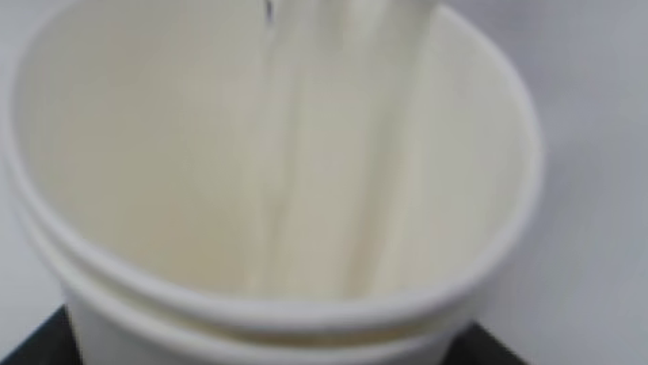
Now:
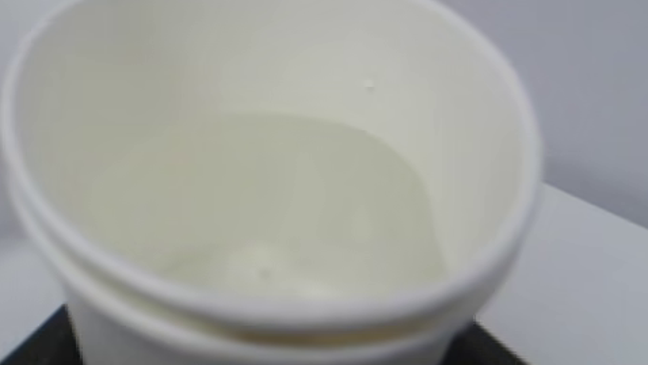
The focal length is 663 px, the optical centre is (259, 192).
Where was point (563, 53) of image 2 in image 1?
out of view
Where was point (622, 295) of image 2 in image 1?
out of view
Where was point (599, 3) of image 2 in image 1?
out of view
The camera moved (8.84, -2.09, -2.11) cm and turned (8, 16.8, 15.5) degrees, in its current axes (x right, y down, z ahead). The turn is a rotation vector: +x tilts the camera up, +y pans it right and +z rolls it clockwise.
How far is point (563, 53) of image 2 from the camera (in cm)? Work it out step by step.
Match in image 1: out of view, so can't triangulate
Depth: about 33.8 cm
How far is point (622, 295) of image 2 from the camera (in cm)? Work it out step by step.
Match in image 1: out of view, so can't triangulate
Depth: about 27.3 cm
